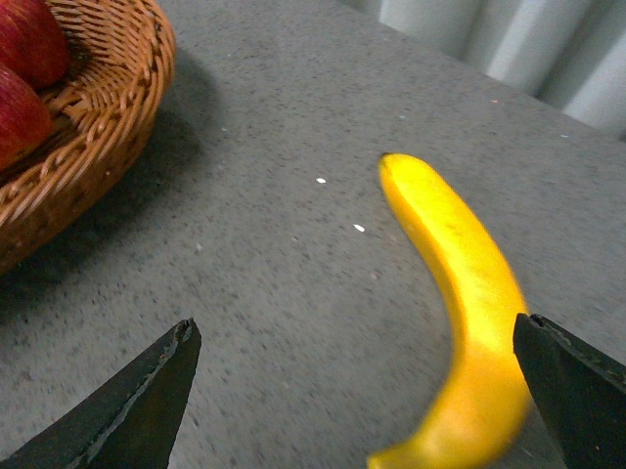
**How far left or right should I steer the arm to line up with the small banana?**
6.2 cm right

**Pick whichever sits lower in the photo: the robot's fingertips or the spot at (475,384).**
The spot at (475,384)

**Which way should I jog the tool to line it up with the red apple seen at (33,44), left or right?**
Left

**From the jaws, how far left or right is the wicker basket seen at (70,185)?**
12.7 cm left

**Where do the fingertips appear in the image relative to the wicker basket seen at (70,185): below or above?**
Below

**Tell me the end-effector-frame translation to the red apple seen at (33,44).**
19.6 cm left, 5.3 cm up and 21.3 cm forward

